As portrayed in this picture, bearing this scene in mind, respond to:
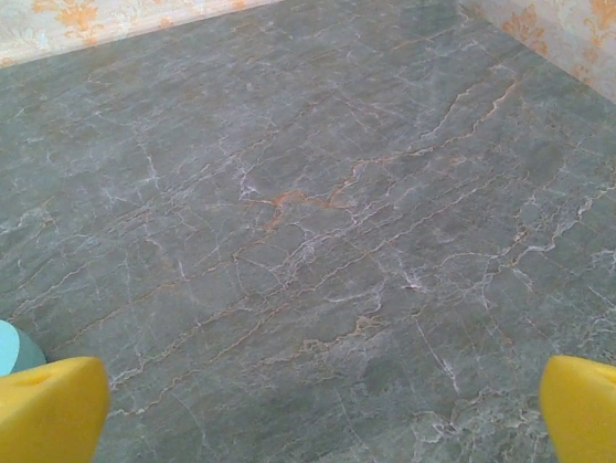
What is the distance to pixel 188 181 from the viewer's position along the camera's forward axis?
24.6 cm

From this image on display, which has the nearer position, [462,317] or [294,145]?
[462,317]

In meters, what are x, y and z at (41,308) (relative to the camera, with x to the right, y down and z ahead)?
(-0.121, 0.035, 0.201)

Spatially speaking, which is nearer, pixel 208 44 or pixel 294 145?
pixel 294 145

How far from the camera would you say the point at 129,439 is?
15.8cm

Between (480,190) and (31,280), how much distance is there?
226 millimetres

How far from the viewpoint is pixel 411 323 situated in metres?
0.17

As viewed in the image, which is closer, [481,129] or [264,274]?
[264,274]

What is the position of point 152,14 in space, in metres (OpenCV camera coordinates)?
(-0.144, -0.201, 0.396)

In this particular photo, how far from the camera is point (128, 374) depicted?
6.86 inches

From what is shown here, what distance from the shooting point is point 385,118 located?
0.864 ft

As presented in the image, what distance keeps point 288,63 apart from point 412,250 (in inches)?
7.71

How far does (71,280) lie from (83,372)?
0.14 metres

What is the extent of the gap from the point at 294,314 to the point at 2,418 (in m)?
0.12

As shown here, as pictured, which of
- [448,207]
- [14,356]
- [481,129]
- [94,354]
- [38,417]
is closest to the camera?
[38,417]

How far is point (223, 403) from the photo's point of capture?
162 mm

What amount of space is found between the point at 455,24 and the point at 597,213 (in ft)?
0.69

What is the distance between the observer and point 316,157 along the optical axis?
0.25 m

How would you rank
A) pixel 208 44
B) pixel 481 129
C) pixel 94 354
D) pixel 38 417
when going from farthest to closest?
pixel 208 44, pixel 481 129, pixel 94 354, pixel 38 417

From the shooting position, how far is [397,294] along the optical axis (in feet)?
0.60

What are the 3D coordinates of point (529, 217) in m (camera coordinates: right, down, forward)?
(0.105, -0.007, 0.200)

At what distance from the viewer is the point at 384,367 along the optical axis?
0.16m

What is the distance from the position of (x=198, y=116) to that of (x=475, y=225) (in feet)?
0.63
